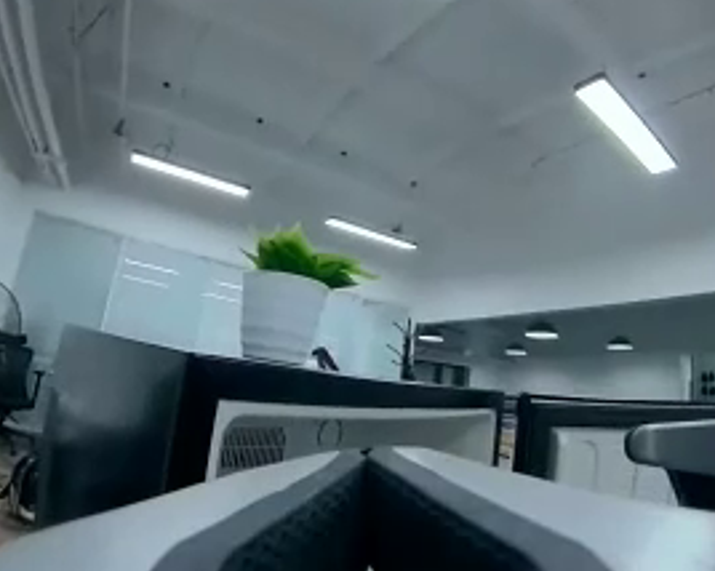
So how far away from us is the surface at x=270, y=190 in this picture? 5.327 m
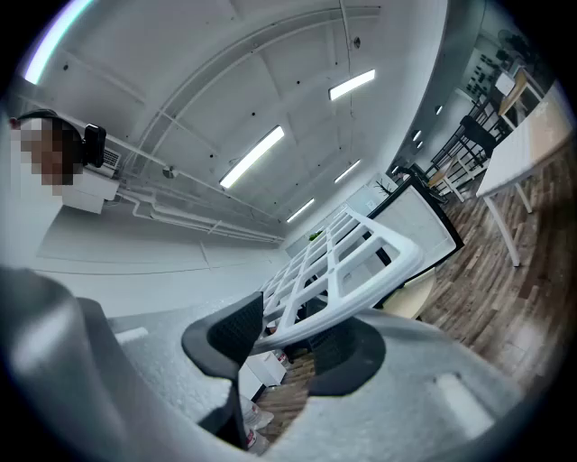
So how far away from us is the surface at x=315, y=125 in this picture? 2.997 m
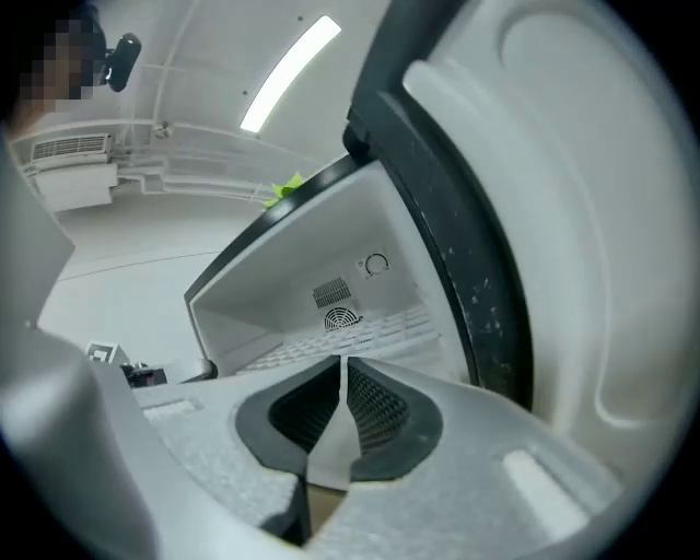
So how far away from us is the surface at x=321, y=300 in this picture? 0.385 m
